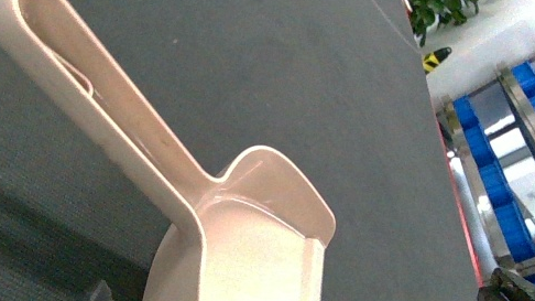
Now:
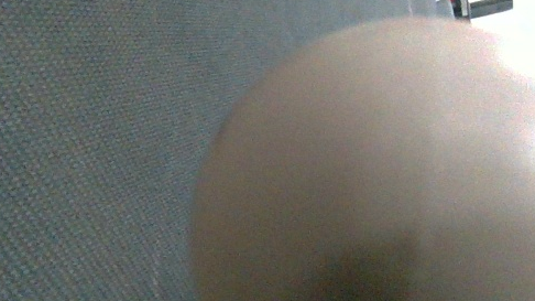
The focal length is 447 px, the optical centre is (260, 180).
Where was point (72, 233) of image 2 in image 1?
[47, 119]
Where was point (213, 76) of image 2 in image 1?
[117, 38]
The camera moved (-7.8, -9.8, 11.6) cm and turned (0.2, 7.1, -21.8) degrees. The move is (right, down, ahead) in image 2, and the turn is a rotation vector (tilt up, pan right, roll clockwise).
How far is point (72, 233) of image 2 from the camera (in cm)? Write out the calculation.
Match in image 1: (47, 119)
Lens distortion: small
Without the rotation = (47, 119) rotated by (-0.2, -7.1, 21.8) degrees = (17, 26)
Parallax in y = 26 - 233 = -207 px
Pixels from centre = 26 - 180 = -154 px
Depth = (focal length * move down - pixels from centre * move ahead) / parallax = (447 * (-9.8) - (-154) * 11.6) / (-207) = (-4380.6 - (-1786.4)) / (-207) = -2594.2 / (-207) = 12.5 cm
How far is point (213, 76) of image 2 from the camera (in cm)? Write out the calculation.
Match in image 1: (117, 38)
Lens distortion: small
Without the rotation = (117, 38) rotated by (-0.2, -7.1, 21.8) degrees = (121, -21)
Parallax in y = -21 - 76 = -97 px
Pixels from centre = -21 - 180 = -201 px
Depth = (focal length * move down - pixels from centre * move ahead) / parallax = (447 * (-9.8) - (-201) * 11.6) / (-97) = (-4380.6 - (-2331.6)) / (-97) = -2049 / (-97) = 21.1 cm
